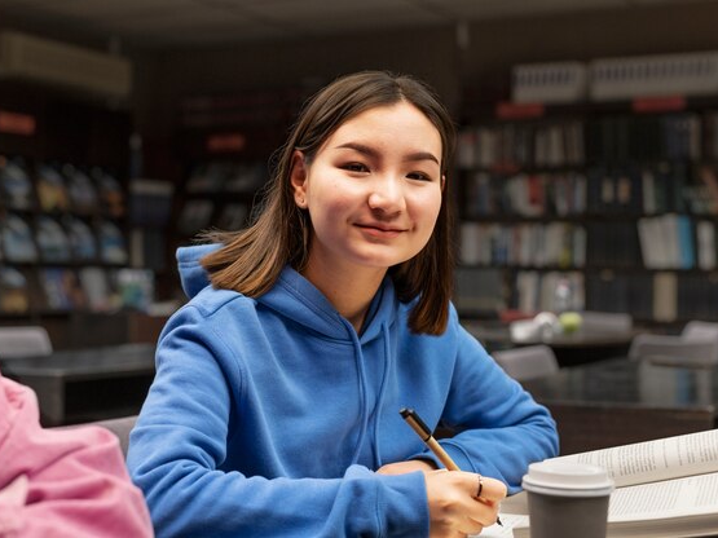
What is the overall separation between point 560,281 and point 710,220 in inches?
42.0

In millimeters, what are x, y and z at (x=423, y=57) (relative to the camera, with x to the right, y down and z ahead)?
(500, -1634, 8560)

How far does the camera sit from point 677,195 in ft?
23.8

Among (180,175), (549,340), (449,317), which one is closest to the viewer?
(449,317)

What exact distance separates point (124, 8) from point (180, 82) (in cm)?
161

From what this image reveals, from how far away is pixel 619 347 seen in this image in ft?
18.5

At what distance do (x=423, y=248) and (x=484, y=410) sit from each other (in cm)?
25

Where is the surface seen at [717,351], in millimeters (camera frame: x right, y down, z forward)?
(1794, 411, 5561)

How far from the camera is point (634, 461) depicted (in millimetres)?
1304

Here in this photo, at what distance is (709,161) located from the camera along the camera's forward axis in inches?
285

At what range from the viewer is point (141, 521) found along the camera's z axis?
78 centimetres

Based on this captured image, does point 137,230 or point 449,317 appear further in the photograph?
point 137,230

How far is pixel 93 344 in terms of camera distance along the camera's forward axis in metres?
6.01

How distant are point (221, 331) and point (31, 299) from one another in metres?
7.00

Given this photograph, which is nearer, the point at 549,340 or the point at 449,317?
the point at 449,317

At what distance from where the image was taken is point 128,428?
1.41 metres

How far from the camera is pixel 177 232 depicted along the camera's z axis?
9.24 m

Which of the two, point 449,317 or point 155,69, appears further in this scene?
point 155,69

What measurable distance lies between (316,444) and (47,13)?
7481mm

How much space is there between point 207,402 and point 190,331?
0.36 feet

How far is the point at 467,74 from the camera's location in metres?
8.41

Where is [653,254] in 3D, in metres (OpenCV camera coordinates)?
(1.96, -0.10, 7.37)

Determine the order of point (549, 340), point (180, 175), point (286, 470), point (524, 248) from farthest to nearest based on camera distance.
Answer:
point (180, 175) > point (524, 248) > point (549, 340) > point (286, 470)
